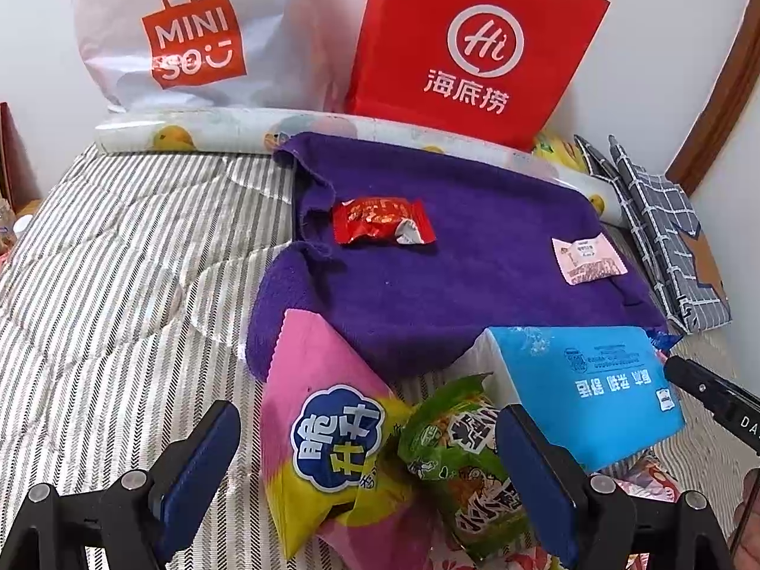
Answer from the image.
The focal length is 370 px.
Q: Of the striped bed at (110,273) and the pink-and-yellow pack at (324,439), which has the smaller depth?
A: The pink-and-yellow pack
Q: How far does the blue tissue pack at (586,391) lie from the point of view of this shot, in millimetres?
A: About 161 mm
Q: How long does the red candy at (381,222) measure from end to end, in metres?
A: About 0.07 m
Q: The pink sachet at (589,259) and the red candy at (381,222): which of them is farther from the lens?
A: The pink sachet
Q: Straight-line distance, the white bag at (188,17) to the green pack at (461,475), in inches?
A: About 15 in
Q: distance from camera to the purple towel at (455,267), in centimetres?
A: About 28 cm
